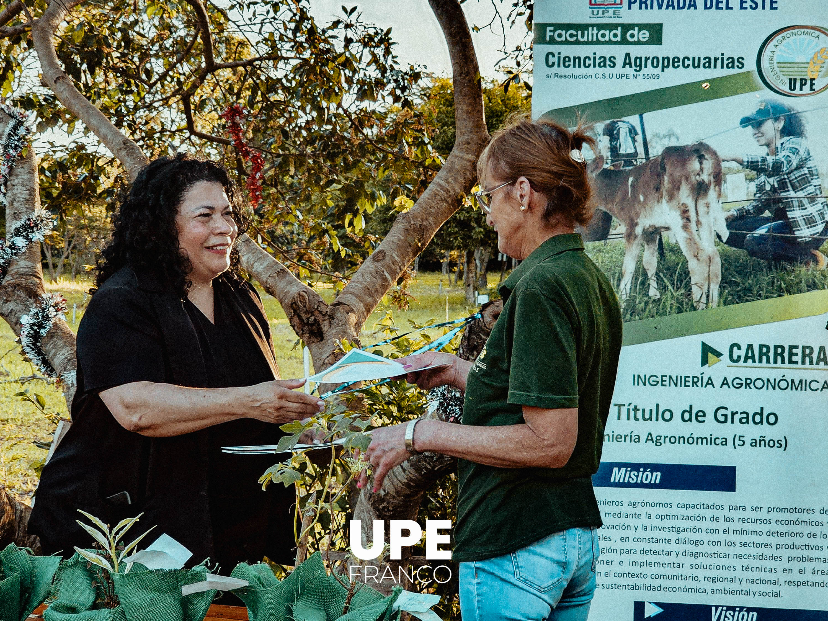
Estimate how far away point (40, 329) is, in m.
2.945
